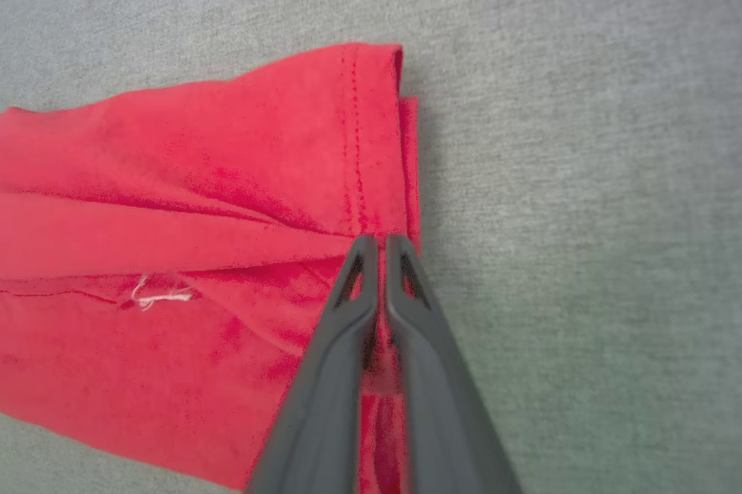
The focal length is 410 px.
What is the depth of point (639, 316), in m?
0.104
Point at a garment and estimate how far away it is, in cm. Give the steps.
Pixel: (95, 246)
Edge pixels: (109, 99), (162, 466)
Size in the image = √((162 - 109)² + (466 - 99)²) = 371 px
Real size ≈ 15.3 cm
Distance = focal length × real size / size in the image = 410 × 15.3 / 371 = 16.9 cm
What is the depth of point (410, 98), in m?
0.124
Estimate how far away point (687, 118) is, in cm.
10.5
